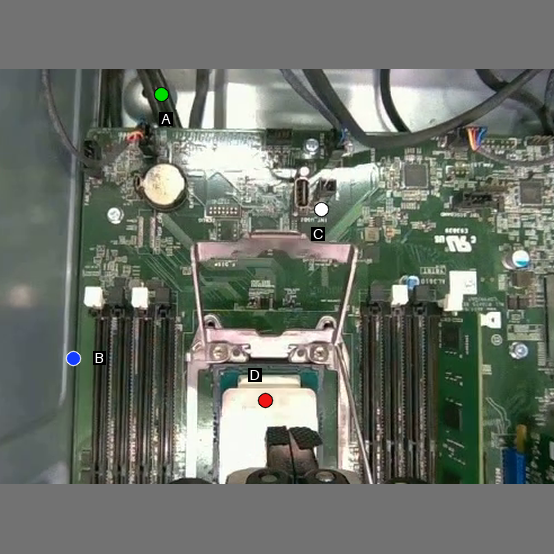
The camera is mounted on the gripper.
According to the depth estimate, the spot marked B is 8 inches from the camera.
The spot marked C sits 9 inches from the camera.
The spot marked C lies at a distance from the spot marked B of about 5 inches.
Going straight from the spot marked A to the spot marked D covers 6 inches.
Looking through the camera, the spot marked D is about 8 inches away.
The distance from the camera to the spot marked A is 9 inches.
